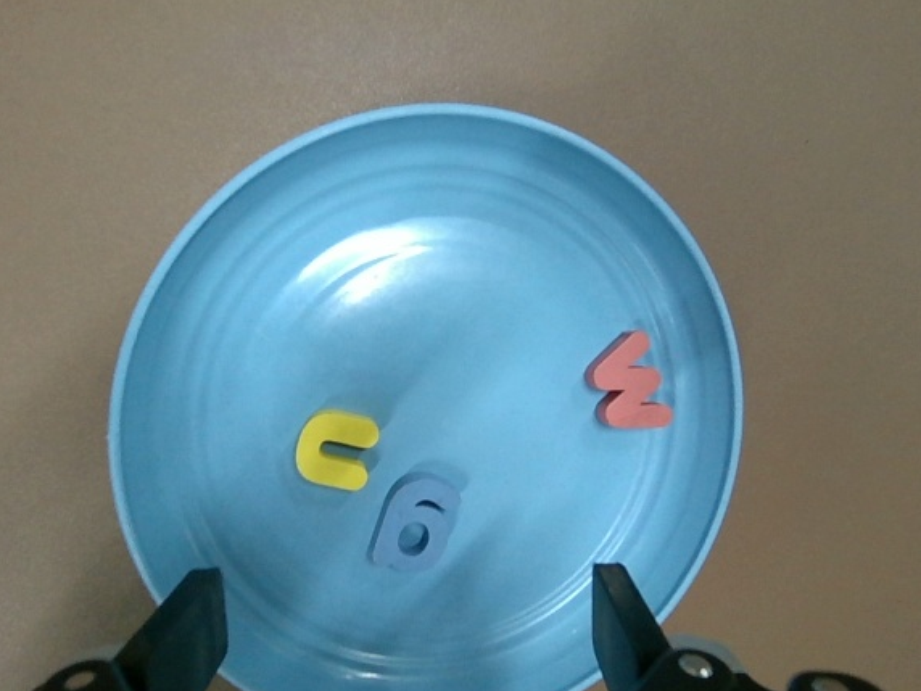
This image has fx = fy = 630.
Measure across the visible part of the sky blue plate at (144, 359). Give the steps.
True span ~ 19.5 cm
Opposite edges: (110, 417), (743, 417)
Span in pixels = 743 - 110 = 633 px
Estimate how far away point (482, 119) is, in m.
0.18
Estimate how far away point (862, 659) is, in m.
0.27
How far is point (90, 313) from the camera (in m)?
0.19
